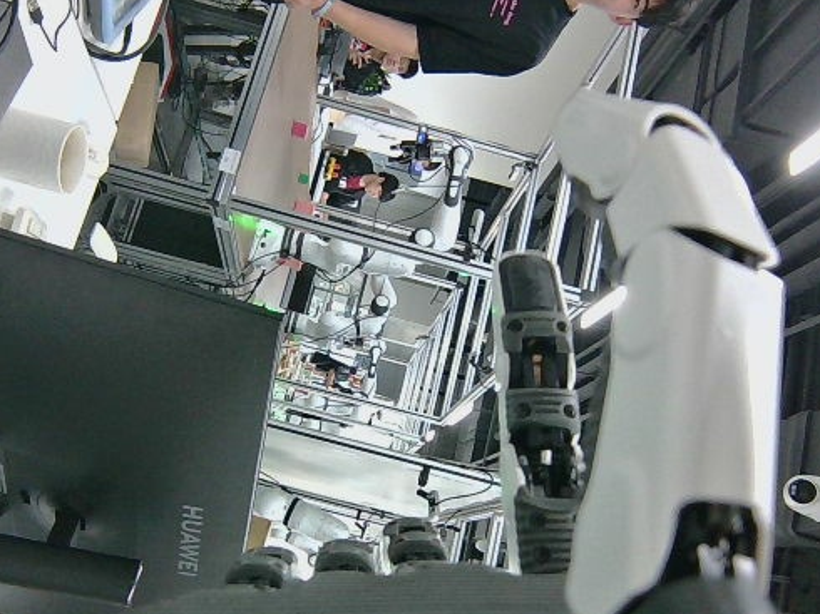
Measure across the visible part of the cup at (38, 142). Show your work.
True size: about 7.9 cm
Endpoints: (28, 182), (46, 116)
Size in the image = sqrt((46 - 28)^2 + (182 - 116)^2) = 68 px
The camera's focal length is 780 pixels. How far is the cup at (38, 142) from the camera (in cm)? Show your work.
Depth = focal length * true size / size in the image = 780 * 7.9 / 68 = 90.6 cm
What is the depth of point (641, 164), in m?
0.130
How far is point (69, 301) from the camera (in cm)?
57.1
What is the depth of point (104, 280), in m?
0.555
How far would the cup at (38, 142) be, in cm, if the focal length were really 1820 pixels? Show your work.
Depth = focal length * true size / size in the image = 1820 * 7.9 / 68 = 211.4 cm
